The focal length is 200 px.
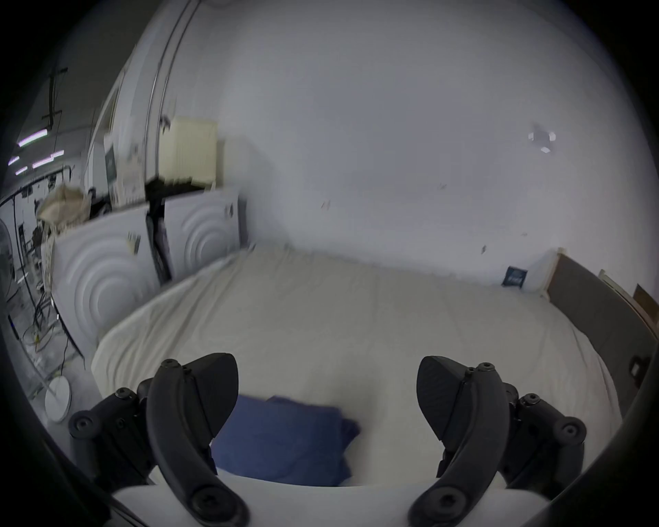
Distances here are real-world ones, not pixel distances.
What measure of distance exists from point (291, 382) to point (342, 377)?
0.390 ft

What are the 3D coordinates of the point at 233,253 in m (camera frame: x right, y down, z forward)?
(-0.517, -0.060, 0.972)

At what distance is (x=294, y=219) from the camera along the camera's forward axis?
1253 mm

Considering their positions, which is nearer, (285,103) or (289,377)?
(289,377)

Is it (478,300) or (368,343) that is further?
(478,300)

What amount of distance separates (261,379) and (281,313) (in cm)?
24.3

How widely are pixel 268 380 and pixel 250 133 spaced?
147.4 centimetres

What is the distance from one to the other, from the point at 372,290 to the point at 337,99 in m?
1.071

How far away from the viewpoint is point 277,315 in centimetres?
59.2

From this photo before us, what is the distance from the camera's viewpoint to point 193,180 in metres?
1.008

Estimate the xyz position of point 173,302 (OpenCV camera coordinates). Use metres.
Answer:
(-0.577, 0.141, 0.560)

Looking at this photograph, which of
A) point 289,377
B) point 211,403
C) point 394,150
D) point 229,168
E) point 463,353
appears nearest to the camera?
point 211,403

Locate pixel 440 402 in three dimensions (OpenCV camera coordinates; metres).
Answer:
(0.051, 0.063, 0.066)

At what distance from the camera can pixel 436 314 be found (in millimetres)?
635

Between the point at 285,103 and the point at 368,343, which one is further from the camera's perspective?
the point at 285,103

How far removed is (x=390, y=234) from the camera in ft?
3.538

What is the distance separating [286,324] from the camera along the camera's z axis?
1.839 feet

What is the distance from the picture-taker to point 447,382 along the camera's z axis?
0.066m

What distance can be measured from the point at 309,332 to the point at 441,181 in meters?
0.974

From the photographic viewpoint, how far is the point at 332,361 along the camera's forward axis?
45.0 centimetres

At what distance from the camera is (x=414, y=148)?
858 mm

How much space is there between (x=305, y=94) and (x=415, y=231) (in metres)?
1.075

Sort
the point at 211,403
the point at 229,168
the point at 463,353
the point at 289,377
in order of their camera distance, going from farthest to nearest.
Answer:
the point at 229,168
the point at 463,353
the point at 289,377
the point at 211,403
